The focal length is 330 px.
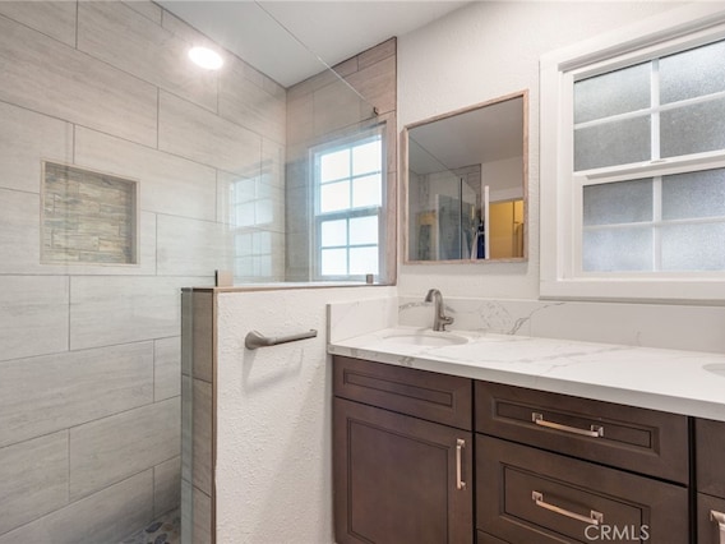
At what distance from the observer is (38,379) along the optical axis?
118 cm

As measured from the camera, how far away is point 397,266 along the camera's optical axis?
183 cm

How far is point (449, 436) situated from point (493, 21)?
5.92 feet

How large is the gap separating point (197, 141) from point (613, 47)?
69.8 inches

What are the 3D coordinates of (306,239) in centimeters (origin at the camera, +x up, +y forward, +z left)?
(17, 175, 30)

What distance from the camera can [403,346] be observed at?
1.25 metres

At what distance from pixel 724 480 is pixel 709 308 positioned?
0.69 m

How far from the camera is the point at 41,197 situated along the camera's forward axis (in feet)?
3.86

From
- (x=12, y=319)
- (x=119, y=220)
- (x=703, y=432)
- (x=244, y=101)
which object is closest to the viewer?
(x=703, y=432)

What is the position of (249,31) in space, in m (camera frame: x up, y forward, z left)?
(1.15, 1.58, 0.54)

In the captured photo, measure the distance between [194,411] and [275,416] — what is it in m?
0.25

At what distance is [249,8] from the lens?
155cm

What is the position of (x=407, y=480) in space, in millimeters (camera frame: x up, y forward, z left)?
(-694, 1104, -150)

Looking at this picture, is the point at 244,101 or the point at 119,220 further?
the point at 244,101

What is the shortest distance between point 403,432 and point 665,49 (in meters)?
1.69

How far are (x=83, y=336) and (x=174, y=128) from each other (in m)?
0.96

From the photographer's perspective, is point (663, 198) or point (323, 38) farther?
point (323, 38)

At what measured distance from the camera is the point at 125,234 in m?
1.38

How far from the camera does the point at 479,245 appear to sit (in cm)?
159

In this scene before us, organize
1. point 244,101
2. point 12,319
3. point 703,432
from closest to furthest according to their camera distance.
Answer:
point 703,432, point 12,319, point 244,101

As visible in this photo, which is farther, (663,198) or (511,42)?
(511,42)

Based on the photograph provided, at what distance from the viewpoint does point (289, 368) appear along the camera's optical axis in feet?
3.66

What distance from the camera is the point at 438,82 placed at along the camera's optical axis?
67.5 inches
